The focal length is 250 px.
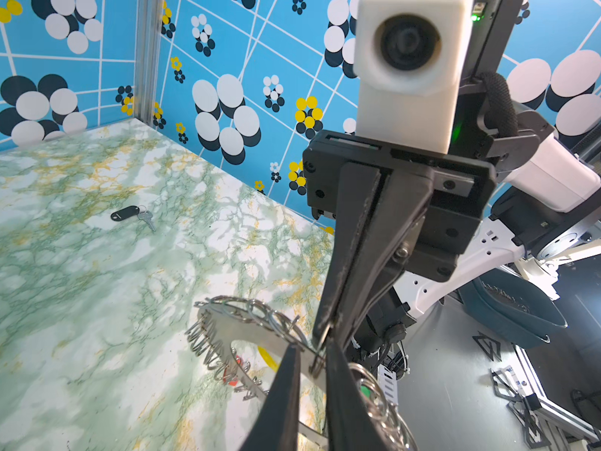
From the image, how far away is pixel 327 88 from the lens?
1.960 ft

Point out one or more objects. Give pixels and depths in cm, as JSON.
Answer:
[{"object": "key", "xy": [147, 218], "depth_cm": 51.1}]

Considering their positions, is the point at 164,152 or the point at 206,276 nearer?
the point at 206,276

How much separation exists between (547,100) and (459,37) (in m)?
0.672

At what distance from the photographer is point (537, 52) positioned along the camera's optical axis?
1.508 ft

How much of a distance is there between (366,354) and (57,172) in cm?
67.8

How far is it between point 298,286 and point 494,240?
0.367m

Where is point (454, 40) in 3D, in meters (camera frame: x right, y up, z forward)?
(0.047, 0.052, 0.071)

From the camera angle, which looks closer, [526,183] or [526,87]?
[526,183]

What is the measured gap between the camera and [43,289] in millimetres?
370

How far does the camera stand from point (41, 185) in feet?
1.529

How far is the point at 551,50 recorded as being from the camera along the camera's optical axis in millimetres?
452

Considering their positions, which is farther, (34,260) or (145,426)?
(34,260)

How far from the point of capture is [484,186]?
0.123 m

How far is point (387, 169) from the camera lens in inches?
4.83

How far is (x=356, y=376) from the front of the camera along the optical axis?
125mm

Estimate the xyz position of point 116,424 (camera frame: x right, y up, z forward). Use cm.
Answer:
(-21.0, -21.2, 31.4)

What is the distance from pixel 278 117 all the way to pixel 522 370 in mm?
918
